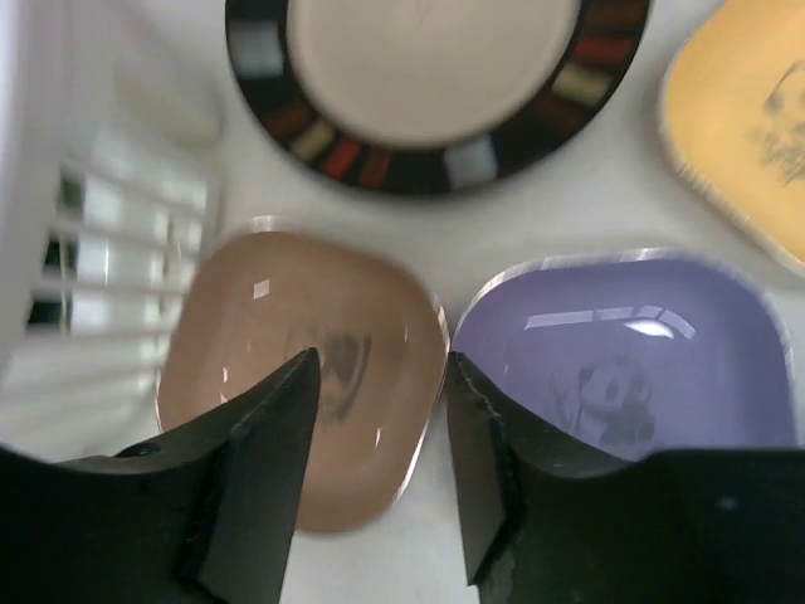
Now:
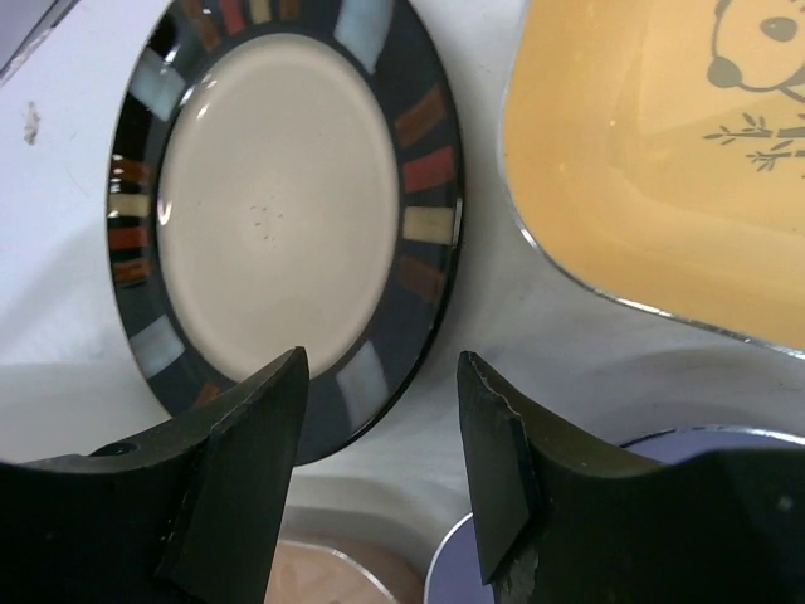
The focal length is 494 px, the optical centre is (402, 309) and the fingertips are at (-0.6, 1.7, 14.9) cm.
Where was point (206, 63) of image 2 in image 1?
out of view
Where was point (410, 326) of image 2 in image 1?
[534, 140]
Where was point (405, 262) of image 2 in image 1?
[546, 101]
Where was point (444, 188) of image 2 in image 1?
[611, 67]
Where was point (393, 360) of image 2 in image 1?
[507, 157]
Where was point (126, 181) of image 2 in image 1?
out of view
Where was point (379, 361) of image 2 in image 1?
[494, 156]
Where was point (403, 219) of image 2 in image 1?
[558, 71]
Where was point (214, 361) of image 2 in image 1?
[309, 96]
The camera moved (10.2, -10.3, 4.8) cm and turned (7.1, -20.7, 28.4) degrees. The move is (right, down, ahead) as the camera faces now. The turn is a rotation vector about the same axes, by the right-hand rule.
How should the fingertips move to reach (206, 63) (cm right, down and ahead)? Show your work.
In image 1: out of view, so can't triangulate
Estimated depth ≈ 24.4 cm
Right of the camera ≈ -9.8 cm
Down from the camera ≈ -12.3 cm
From the fingertips = (right, down, depth) − fingertips = (-9.8, -12.3, 24.4) − (-0.6, 1.7, 14.9) = (-9.2, -14.0, 9.5) cm
Between the fingers? no
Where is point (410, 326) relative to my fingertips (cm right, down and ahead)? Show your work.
In image 1: (534, 140)
Lens distortion: small
Corrected for the turn = (534, 140) rotated by (-7.1, 20.7, -28.4) degrees = (637, 94)
Parallax in y = 94 − 326 = -232 px
Pixels from centre = 94 − 309 = -215 px
Depth = (focal length × move down − pixels from centre × move ahead) / parallax = (494 × (-10.3) − (-215) × 4.8) / (-232) = (-5088.2 − (-1032)) / (-232) = -4056.2 / (-232) = 17.5 cm
Right of the camera = (x − centre x) × depth / focal length = (410 − 402) × 17.5 / 494 = 0.3 cm
Down from the camera = (y − centre y) × depth / focal length = (326 − 309) × 17.5 / 494 = 0.6 cm
From the fingertips = (right, down, depth) − fingertips = (0.3, 0.6, 17.5) − (-0.6, 1.7, 14.9) = (0.9, -1.1, 2.6) cm
Between the fingers? no
